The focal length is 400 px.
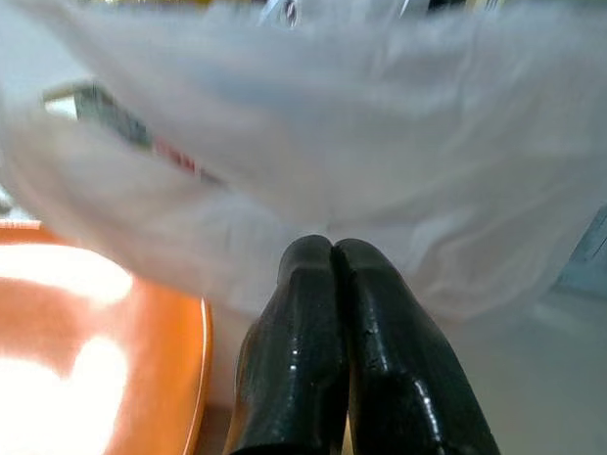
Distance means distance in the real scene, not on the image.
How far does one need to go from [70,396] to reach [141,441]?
0.145ft

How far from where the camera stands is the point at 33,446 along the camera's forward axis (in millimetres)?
147

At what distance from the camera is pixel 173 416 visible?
14.4 cm

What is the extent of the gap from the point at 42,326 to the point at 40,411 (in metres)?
0.047

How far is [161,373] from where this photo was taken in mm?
158

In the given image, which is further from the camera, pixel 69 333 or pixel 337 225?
pixel 69 333

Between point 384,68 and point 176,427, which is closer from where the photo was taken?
point 384,68

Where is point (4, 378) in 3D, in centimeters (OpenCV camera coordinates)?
(-12.8, 6.5, 16.8)

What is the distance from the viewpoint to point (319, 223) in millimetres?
137

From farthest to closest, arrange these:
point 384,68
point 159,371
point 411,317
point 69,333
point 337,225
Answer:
point 69,333 → point 159,371 → point 337,225 → point 384,68 → point 411,317

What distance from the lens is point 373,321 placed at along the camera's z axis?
62mm

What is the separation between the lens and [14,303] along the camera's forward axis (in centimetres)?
19.9

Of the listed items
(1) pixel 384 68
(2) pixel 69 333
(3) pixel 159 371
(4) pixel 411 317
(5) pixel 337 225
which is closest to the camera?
(4) pixel 411 317

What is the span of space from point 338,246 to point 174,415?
10.1 centimetres

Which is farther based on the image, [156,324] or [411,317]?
[156,324]

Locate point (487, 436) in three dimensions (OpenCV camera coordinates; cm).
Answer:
(2.7, 3.1, 5.7)

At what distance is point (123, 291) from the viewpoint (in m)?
0.190

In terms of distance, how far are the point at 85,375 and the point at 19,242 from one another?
9.9cm

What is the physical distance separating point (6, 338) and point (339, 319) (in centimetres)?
19.2

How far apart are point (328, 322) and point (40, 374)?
0.168 meters

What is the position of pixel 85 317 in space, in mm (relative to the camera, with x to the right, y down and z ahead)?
(-105, 43, 188)

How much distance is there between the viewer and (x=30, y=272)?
209 millimetres

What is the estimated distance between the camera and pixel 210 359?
0.156 m
